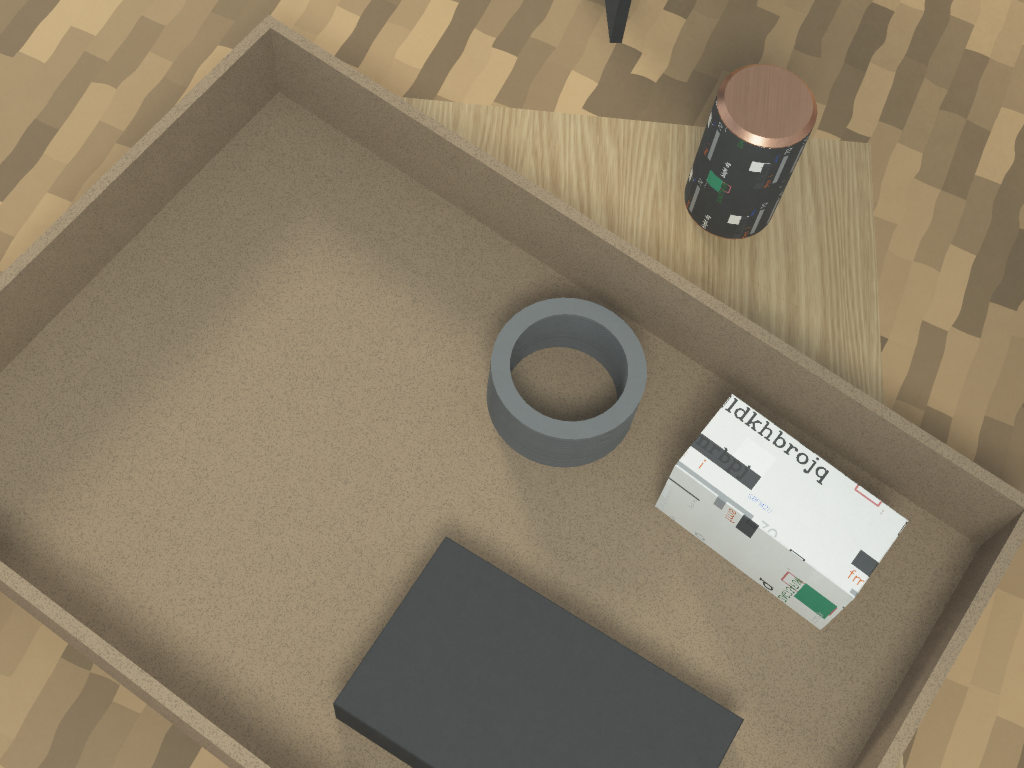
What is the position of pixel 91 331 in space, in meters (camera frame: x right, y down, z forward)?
(-0.280, -0.035, 0.923)

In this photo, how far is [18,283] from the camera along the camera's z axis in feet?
2.831

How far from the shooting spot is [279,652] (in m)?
0.842

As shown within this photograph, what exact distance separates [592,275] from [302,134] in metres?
0.239

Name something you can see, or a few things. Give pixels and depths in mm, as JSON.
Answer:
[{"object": "can", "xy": [749, 150], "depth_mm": 893}]

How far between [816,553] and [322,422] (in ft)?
1.067

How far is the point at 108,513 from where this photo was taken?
871 mm

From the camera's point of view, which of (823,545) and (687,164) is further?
(687,164)

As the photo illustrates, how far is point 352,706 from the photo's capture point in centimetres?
78.9

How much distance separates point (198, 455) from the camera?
892 millimetres

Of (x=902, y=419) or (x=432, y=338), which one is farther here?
(x=432, y=338)

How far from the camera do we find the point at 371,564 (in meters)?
0.870

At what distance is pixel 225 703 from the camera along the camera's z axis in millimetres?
827

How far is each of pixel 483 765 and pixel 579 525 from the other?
0.176 meters

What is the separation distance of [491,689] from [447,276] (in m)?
0.300

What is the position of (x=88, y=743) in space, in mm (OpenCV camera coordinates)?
(-249, 211, 814)

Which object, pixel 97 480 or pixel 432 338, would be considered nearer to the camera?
pixel 97 480

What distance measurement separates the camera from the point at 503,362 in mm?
882
